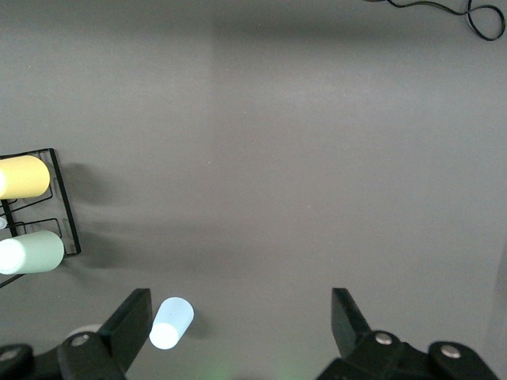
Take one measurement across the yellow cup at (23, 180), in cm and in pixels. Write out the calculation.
Actual size ≈ 7.1 cm
Edges: (22, 156), (25, 197)
Size in pixels = sqrt((25 - 22)^2 + (197 - 156)^2) = 41 px
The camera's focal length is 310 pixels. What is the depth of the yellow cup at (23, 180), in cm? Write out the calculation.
Depth = focal length * actual size / size in pixels = 310 * 7.1 / 41 = 53.7 cm
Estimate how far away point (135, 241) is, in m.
0.642
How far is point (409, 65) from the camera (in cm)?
55.9
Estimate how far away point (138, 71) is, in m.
0.578
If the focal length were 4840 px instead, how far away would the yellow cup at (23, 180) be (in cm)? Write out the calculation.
Depth = focal length * actual size / size in pixels = 4840 * 7.1 / 41 = 838.1 cm
